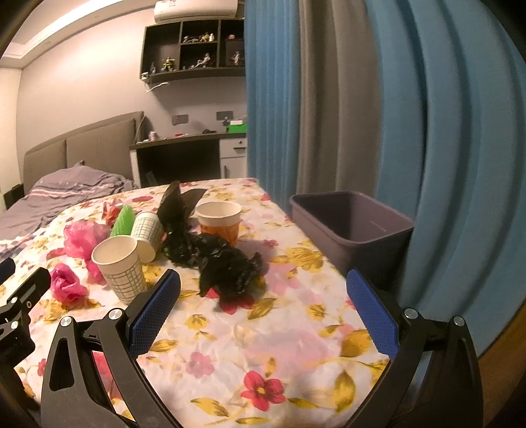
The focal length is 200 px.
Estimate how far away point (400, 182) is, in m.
0.39
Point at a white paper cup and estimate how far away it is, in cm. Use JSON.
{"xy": [117, 249], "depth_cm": 22.6}
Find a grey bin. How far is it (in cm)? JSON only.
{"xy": [358, 232], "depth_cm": 53.8}
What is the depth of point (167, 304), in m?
0.09
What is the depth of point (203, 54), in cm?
141.5
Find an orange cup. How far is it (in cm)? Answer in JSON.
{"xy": [220, 217], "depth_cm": 28.4}
